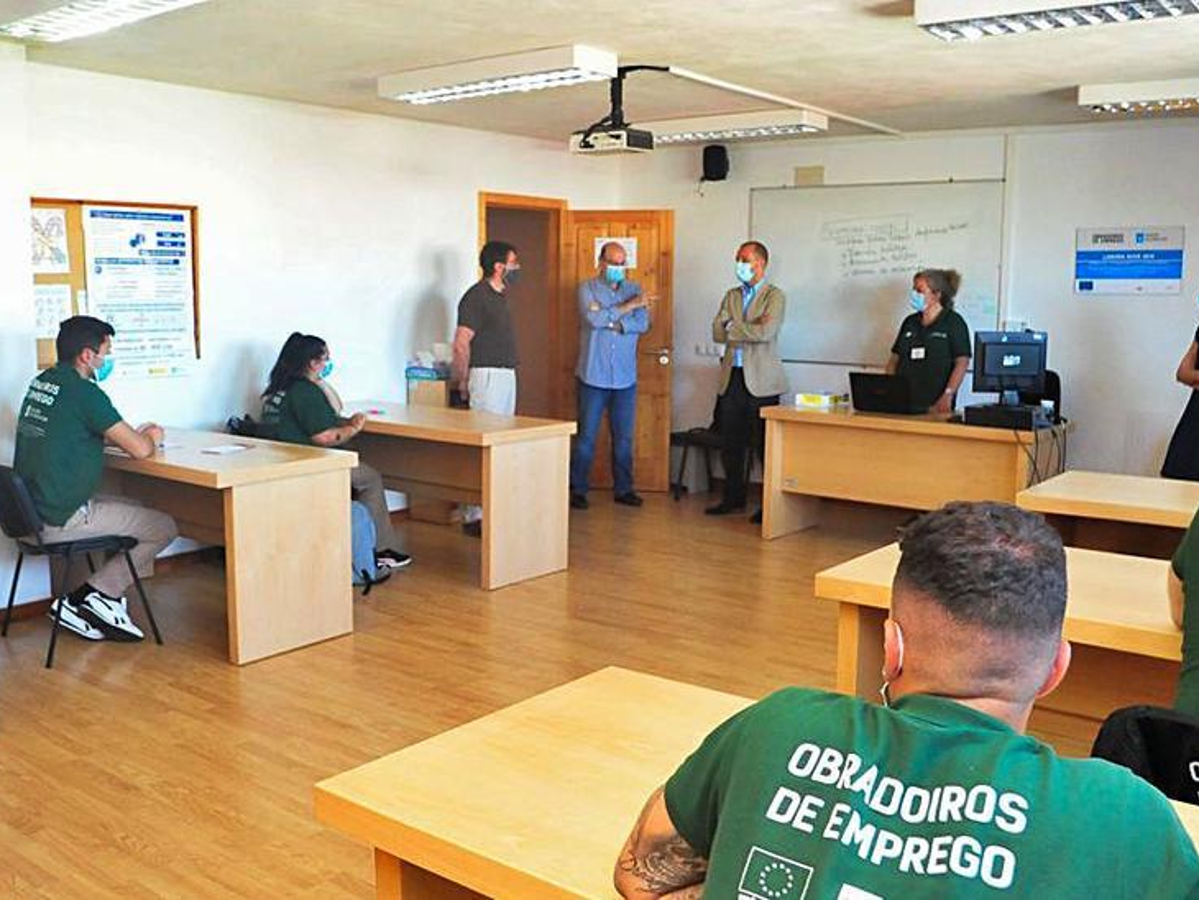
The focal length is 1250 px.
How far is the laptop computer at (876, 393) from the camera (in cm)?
663.3
